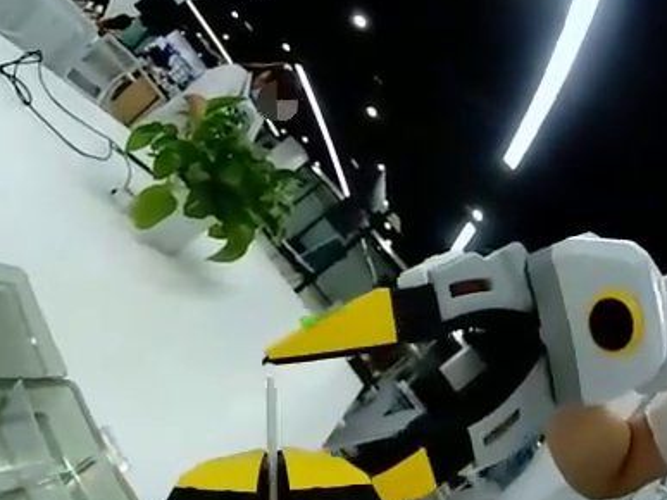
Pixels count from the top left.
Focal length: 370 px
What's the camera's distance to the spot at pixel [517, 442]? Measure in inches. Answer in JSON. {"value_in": 5}
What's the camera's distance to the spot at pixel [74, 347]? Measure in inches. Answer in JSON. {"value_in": 11}
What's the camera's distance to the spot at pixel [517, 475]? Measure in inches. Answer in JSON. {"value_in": 78}
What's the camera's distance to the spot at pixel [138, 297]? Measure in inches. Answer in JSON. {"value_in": 18}
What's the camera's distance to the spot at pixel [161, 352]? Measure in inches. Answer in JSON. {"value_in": 16}
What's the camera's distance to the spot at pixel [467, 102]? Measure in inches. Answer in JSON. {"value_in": 129}
